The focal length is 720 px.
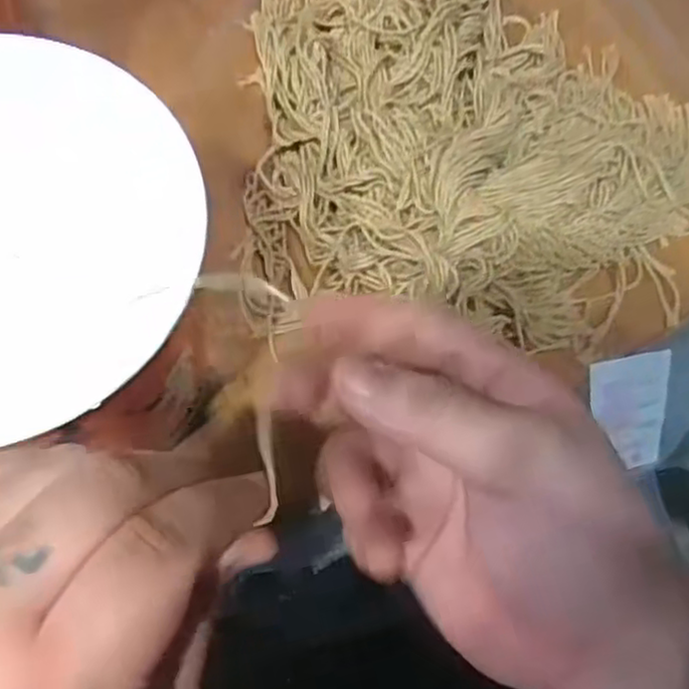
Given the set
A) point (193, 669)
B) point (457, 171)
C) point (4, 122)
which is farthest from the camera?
point (457, 171)

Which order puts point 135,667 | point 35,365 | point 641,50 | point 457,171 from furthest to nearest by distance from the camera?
point 641,50
point 457,171
point 35,365
point 135,667

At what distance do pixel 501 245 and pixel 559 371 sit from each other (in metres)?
0.07

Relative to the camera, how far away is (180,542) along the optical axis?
0.17 m

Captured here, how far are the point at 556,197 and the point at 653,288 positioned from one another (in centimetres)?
7.3

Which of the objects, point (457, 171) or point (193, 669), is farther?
point (457, 171)

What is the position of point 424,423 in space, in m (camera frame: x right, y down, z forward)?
(0.023, 0.024, 0.209)

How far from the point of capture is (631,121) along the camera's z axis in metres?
0.43

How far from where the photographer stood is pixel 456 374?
0.830 ft

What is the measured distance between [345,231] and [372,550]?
0.20 m

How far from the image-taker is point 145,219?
26.1cm

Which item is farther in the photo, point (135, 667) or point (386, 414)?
point (386, 414)

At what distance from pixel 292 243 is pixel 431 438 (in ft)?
0.71

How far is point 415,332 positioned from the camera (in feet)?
0.86

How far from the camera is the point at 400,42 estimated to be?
429 millimetres

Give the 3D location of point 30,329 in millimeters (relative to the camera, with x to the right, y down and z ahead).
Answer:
(-108, -4, 247)

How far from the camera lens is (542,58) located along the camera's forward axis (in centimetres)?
45.2

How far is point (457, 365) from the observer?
9.98 inches

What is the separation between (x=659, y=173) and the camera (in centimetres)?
40.7

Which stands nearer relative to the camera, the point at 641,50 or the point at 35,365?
the point at 35,365

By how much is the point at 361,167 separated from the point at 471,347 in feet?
0.54

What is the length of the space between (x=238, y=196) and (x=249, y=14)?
12.1 centimetres

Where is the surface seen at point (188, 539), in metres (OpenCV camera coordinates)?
(-0.039, 0.049, 0.172)
